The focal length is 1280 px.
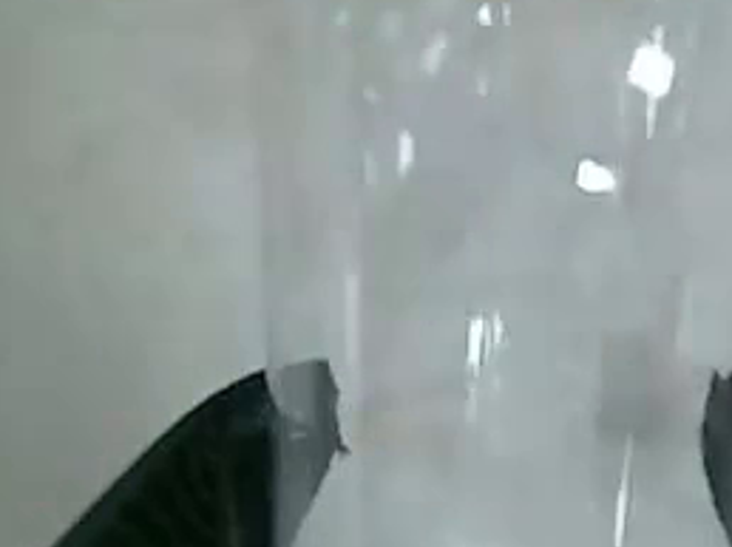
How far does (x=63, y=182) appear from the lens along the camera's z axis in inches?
9.30

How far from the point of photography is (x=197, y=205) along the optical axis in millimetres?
233

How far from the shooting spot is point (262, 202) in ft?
0.758

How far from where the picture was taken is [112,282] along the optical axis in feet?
0.785

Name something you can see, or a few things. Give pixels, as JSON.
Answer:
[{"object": "clear plastic bottle", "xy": [512, 75]}]

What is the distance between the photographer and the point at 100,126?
9.18 inches

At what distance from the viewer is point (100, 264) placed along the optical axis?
0.783 feet

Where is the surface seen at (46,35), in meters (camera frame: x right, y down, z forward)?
(-0.055, -0.041, 0.231)

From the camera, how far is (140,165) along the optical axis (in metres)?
0.234

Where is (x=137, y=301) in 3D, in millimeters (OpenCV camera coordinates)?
(-41, 5, 239)

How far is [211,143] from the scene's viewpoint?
9.08 inches
